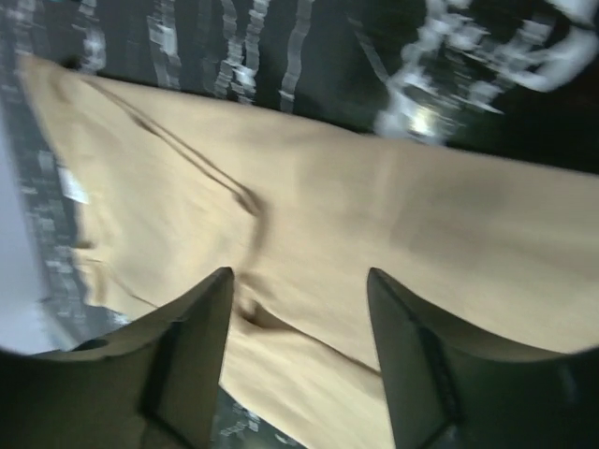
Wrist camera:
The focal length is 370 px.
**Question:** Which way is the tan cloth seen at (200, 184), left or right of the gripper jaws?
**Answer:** left

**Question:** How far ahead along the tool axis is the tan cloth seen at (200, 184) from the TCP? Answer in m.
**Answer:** 0.090 m

